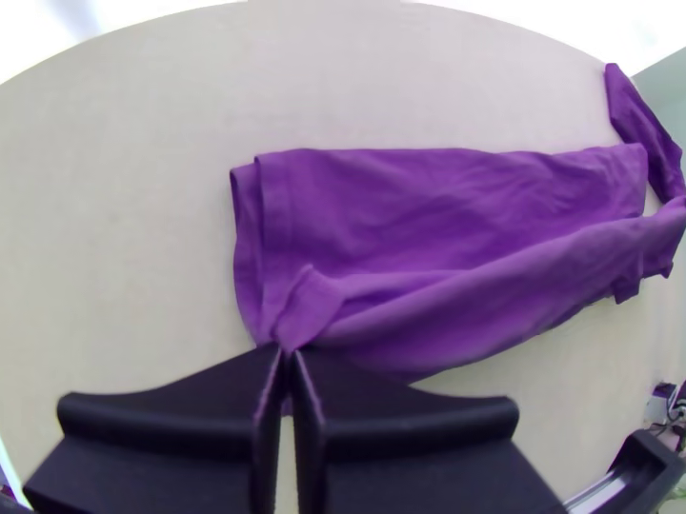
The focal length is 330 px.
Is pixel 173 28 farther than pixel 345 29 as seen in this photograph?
No

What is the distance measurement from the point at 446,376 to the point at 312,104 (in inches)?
9.32

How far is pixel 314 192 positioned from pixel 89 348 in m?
0.20

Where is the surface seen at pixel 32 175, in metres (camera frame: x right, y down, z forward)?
(-0.243, -0.069, 0.168)

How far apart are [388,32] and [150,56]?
8.58 inches

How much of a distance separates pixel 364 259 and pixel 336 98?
0.432 ft

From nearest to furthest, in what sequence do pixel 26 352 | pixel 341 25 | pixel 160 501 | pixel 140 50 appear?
pixel 160 501
pixel 26 352
pixel 140 50
pixel 341 25

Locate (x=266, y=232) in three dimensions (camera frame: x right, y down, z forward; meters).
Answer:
(-0.047, -0.015, 0.196)

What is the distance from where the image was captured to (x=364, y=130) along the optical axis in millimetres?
243

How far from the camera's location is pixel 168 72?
20.5 centimetres

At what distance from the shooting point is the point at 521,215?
0.785 feet

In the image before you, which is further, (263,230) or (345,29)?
(345,29)

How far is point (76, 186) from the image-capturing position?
0.18 m

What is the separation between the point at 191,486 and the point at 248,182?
0.619 feet

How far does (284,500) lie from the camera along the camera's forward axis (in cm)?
20.3

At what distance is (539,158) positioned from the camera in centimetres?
25.9

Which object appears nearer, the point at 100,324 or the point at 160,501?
the point at 160,501

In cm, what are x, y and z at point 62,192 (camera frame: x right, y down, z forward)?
(-20.7, -5.1, 17.7)

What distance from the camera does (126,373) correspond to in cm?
18.2

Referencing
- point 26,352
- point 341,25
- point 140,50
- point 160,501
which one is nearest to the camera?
point 160,501

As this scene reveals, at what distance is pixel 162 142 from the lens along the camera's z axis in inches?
7.93

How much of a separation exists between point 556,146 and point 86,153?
0.47m

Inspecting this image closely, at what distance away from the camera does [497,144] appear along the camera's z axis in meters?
0.28
